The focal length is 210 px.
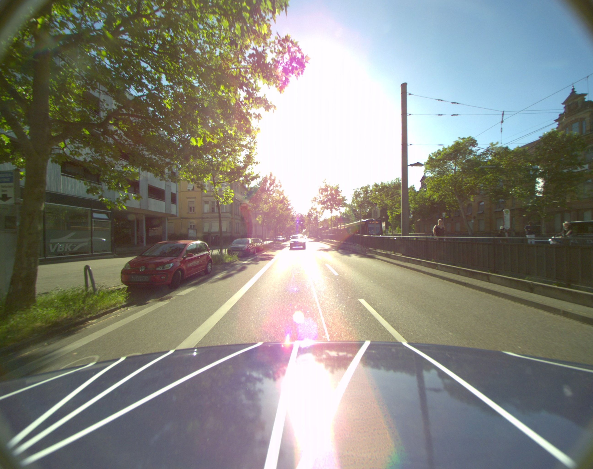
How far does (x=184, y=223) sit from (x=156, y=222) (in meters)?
9.89

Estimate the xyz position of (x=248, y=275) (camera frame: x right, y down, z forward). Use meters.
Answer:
(-2.18, 1.72, 9.25)

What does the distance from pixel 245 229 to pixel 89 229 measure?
132 ft

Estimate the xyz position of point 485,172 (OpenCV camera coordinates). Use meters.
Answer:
(25.71, -8.77, 28.56)

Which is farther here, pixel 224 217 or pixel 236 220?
pixel 236 220

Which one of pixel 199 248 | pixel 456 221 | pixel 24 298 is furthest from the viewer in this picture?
pixel 456 221

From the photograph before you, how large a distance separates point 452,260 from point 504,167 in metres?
36.8

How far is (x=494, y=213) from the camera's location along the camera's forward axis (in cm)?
4328

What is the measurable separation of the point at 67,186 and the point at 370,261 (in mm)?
20718

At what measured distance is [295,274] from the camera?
9.03 metres

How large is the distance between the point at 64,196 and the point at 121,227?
2402 centimetres

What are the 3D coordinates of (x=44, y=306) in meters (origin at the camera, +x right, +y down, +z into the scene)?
(-5.13, 1.41, 4.22)

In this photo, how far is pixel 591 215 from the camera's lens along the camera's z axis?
2753 centimetres

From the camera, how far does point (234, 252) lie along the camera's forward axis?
16.0 m

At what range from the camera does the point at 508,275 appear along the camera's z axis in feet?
16.4

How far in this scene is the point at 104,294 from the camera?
17.2 ft

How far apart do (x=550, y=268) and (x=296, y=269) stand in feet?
26.2

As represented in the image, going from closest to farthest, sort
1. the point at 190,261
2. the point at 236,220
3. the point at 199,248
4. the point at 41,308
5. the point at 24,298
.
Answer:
the point at 24,298, the point at 41,308, the point at 190,261, the point at 199,248, the point at 236,220

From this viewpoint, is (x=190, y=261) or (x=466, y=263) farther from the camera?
(x=190, y=261)

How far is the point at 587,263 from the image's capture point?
3.60 m

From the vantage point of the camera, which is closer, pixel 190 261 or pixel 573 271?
pixel 573 271

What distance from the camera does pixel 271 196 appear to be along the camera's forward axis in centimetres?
3051

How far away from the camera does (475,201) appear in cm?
4754
